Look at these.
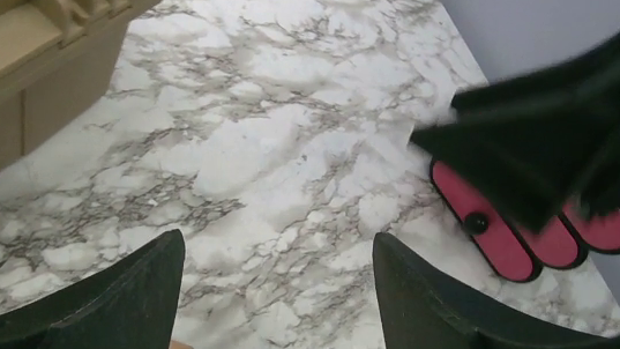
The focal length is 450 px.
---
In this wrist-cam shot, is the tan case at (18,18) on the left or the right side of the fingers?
Compared with the jaws, the tan case at (18,18) is off to the left.
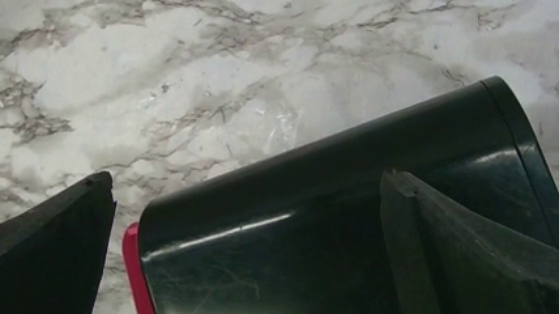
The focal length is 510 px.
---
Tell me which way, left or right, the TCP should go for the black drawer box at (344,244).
To reach the black drawer box at (344,244), the hand has to go right.
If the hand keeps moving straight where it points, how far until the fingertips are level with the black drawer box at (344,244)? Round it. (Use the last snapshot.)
Depth-wise, along the approach, the black drawer box at (344,244) lies in front of the fingers by 2 cm.
